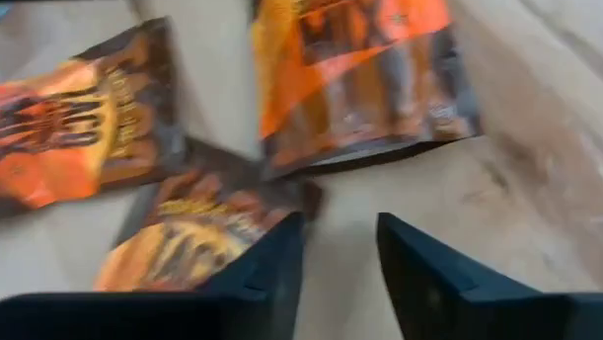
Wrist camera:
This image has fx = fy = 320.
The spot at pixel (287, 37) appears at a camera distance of 0.121 m.
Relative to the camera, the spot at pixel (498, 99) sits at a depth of 0.109 m.
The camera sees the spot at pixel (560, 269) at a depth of 0.095 m.
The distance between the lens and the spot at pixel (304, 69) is 0.113 m.
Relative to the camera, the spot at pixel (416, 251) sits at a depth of 0.074 m.
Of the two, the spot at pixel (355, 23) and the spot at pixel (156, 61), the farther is the spot at pixel (156, 61).
